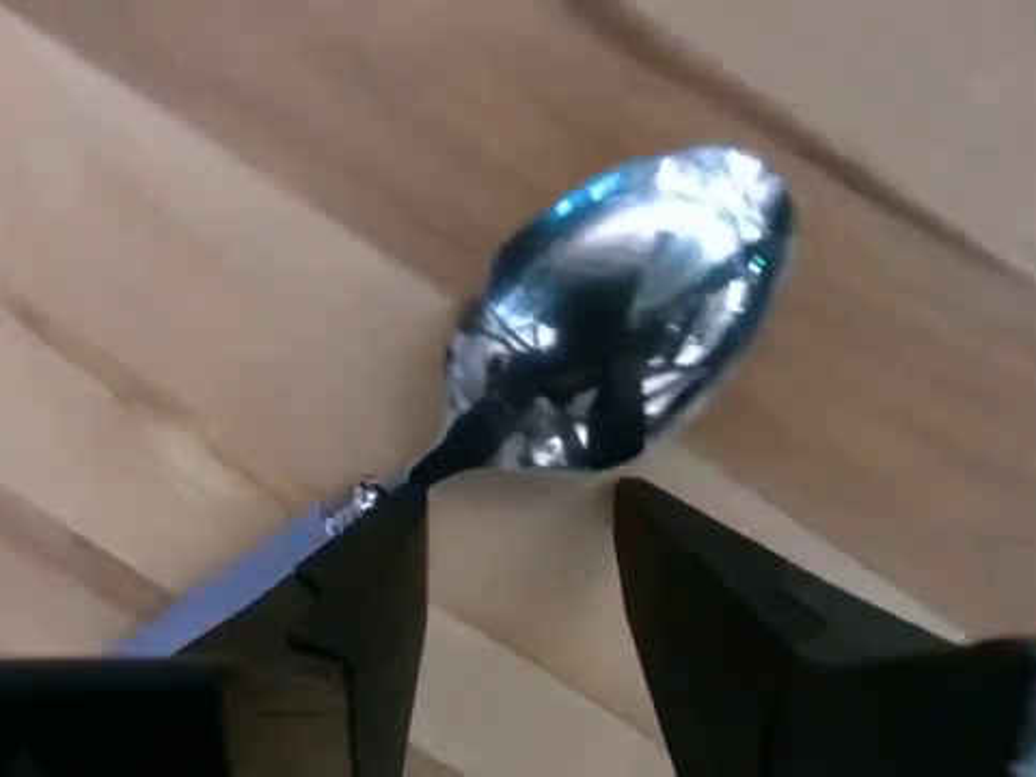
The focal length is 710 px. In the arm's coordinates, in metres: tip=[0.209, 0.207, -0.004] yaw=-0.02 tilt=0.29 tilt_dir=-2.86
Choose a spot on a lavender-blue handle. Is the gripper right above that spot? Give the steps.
Lavender-blue handle: at (234, 585)
Where the gripper would land: (532, 494)
Gap right in the image ≈ -0.056 m
Gap up in the image ≈ -0.030 m
Image right, in the arm's axes = (cos(yaw), sin(yaw)) = (cos(-0.02), sin(-0.02)) = (1.000, -0.020)
Image up, in the arm's axes = (-sin(yaw), cos(yaw)) = (0.020, 1.000)
Move = gap right × image right + gap up × image up = -0.056 × (1.000, -0.020) + (-0.030) × (0.020, 1.000) = (-0.057, -0.029) m
Goal = tip + move = (0.209, 0.207) + (-0.057, -0.029) = (0.152, 0.178) m
Length of the move = √((-0.057)² + (-0.029)²) = 0.064 m
Lined up (within 0.02 m)? 0.064 ≥ 0.02, so no
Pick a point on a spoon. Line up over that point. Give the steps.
Spoon: at (611, 320)
Where the gripper would land: (532, 494)
Gap right in the image ≈ 0.010 m
Gap up in the image ≈ 0.034 m
Image right, in the arm's axes = (cos(yaw), sin(yaw)) = (cos(-0.02), sin(-0.02)) = (1.000, -0.020)
Image up, in the arm's axes = (-sin(yaw), cos(yaw)) = (0.020, 1.000)
Move = gap right × image right + gap up × image up = 0.010 × (1.000, -0.020) + 0.034 × (0.020, 1.000) = (0.011, 0.034) m
Goal = tip + move = (0.209, 0.207) + (0.011, 0.034) = (0.220, 0.241) m
Length of the move = √(0.011² + 0.034²) = 0.036 m
Lined up to begin with (within 0.02 m)? 0.036 ≥ 0.02, so no
